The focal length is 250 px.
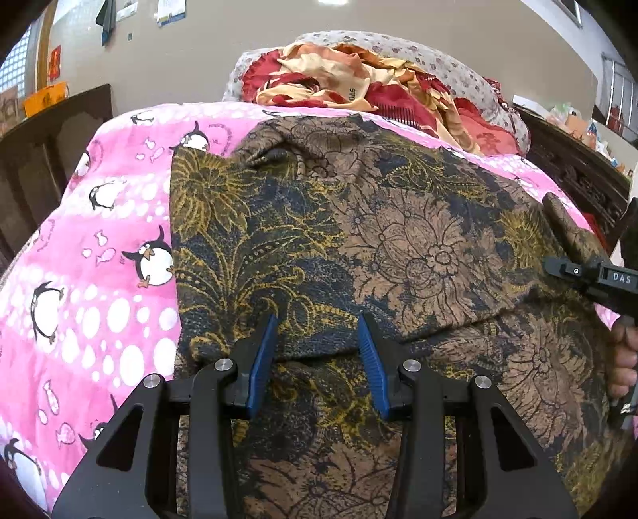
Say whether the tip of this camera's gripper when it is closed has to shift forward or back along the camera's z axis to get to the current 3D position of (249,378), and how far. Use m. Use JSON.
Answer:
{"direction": "back", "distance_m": 0.058}

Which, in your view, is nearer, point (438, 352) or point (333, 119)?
point (438, 352)

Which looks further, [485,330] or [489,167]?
[489,167]

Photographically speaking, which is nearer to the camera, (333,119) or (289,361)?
(289,361)

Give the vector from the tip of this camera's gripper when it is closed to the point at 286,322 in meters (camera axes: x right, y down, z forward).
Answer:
(-0.015, -0.003, -0.006)

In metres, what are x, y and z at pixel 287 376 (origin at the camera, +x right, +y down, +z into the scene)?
(-0.014, 0.056, 0.109)

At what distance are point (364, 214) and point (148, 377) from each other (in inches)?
6.52

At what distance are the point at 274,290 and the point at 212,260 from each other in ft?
0.125

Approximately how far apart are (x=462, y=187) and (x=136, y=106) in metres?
1.602

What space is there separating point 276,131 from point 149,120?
0.178 metres

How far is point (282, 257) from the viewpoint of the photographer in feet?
0.472

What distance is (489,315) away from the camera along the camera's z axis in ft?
0.465

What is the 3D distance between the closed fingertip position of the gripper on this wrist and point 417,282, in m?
0.073

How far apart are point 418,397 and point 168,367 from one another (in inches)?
4.68

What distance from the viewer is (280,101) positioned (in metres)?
0.330

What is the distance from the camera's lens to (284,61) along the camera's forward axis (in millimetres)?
476

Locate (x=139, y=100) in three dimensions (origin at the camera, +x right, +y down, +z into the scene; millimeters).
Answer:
(-1009, -913, 896)

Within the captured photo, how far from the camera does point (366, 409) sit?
0.329 feet

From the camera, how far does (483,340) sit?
127 mm

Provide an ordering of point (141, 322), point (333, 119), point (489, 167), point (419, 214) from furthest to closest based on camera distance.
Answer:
point (489, 167) → point (333, 119) → point (419, 214) → point (141, 322)

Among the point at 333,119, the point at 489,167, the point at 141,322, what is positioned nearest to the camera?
the point at 141,322

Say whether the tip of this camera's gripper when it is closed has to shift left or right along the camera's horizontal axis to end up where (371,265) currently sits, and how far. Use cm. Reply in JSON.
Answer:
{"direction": "right", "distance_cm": 3.5}

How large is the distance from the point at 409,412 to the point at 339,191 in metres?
0.163

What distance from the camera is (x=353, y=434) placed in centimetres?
9.1

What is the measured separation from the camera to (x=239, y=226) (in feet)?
0.479

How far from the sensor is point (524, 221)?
0.208 m

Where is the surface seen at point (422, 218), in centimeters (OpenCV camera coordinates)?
(8.8, -3.5, 18.7)
